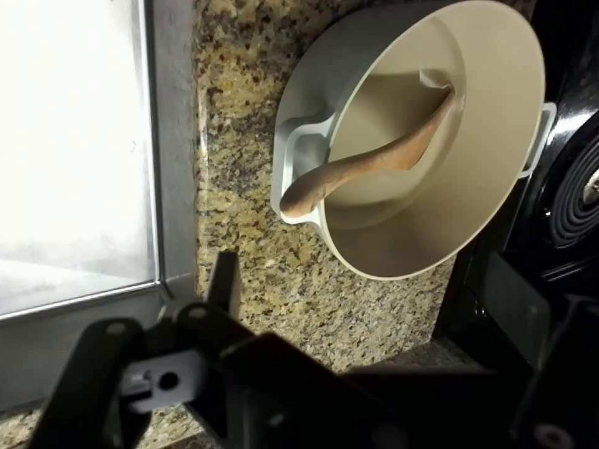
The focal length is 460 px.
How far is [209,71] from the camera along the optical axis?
1.197ft

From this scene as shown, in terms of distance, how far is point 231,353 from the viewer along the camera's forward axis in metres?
0.092

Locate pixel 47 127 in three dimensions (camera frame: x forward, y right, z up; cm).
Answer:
(46.0, -25.9, 10.0)

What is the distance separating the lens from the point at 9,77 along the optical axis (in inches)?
16.60

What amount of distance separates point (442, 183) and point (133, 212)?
36.4cm

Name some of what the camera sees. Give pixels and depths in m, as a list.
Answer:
- wooden spatula (371, 163): 0.353 m
- sink (34, 163): 0.469 m
- coil stove (596, 180): 0.655 m

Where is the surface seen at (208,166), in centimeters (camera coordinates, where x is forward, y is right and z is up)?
(40.3, -8.1, 5.1)

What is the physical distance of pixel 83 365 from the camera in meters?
0.093

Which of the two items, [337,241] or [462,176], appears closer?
[337,241]

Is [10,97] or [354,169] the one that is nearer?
[354,169]

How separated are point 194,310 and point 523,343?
97mm

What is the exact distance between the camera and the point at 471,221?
48.3 cm

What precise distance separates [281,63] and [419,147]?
0.483 ft

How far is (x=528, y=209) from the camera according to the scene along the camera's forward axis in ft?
1.995

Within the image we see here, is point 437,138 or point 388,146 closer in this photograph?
point 388,146

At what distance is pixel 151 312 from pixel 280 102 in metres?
0.326

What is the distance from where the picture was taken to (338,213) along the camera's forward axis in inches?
19.14

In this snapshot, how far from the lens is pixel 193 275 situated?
1.567 feet
